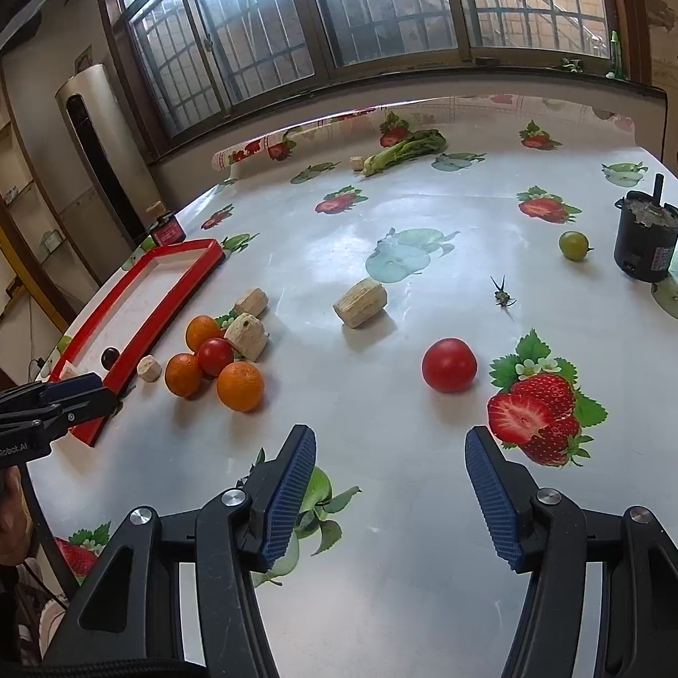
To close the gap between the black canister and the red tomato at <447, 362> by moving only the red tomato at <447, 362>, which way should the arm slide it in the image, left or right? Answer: right
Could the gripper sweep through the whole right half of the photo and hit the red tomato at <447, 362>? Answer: yes
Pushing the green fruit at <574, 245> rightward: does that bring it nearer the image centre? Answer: no
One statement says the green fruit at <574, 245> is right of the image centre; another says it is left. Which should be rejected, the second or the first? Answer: the second
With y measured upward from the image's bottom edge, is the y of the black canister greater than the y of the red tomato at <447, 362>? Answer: yes
